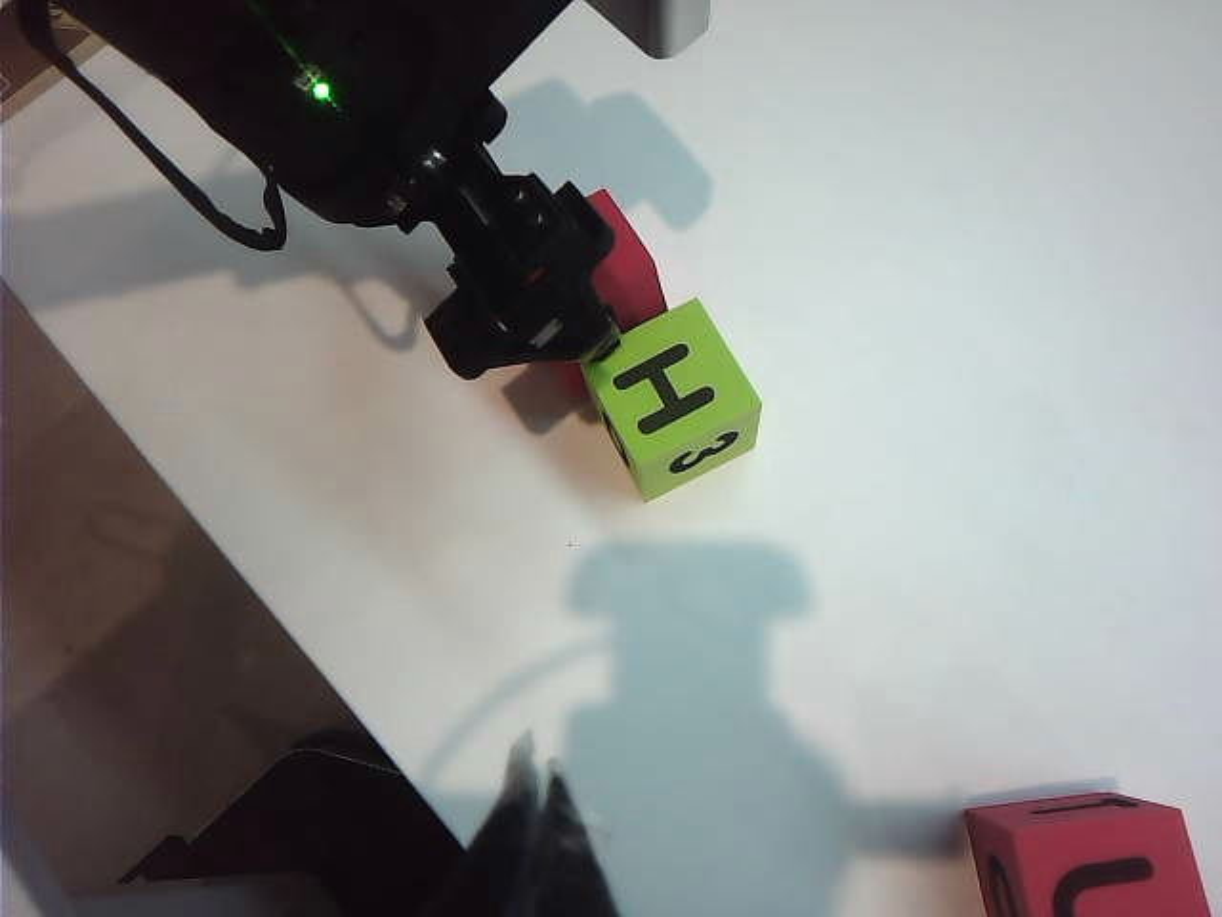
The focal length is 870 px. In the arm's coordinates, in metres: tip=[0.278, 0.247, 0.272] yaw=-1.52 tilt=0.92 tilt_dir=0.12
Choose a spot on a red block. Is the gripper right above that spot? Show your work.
Red block: at (1096, 854)
Spot straight below the gripper: (656, 796)
Gap right in the image: about 0.133 m
Gap up in the image: about -0.013 m
Image right, in the arm's axes = (cos(yaw), sin(yaw)) = (cos(-1.52), sin(-1.52)) = (0.051, -0.999)
Image up, in the arm's axes = (-sin(yaw), cos(yaw)) = (0.999, 0.051)
Move = gap right * image right + gap up * image up = 0.133 * (0.051, -0.999) + (-0.013) * (0.999, 0.051) = (-0.006, -0.134) m
Target = tip + move = (0.278, 0.247) + (-0.006, -0.134) = (0.272, 0.113) m
Length of the move = sqrt((-0.006)^2 + (-0.134)^2) = 0.134 m
Lined up (within 0.02 m)? 0.134 >= 0.02, so no
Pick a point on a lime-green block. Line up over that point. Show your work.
Lime-green block: at (676, 400)
Spot straight below the gripper: (656, 796)
Gap right in the image: about 0.009 m
Gap up in the image: about 0.135 m
Image right, in the arm's axes = (cos(yaw), sin(yaw)) = (cos(-1.52), sin(-1.52)) = (0.051, -0.999)
Image up, in the arm's axes = (-sin(yaw), cos(yaw)) = (0.999, 0.051)
Move = gap right * image right + gap up * image up = 0.009 * (0.051, -0.999) + 0.135 * (0.999, 0.051) = (0.135, -0.002) m
Target = tip + move = (0.278, 0.247) + (0.135, -0.002) = (0.413, 0.245) m
Length of the move = sqrt(0.135^2 + (-0.002)^2) = 0.135 m
Lined up already (within 0.02 m)? 0.135 >= 0.02, so no
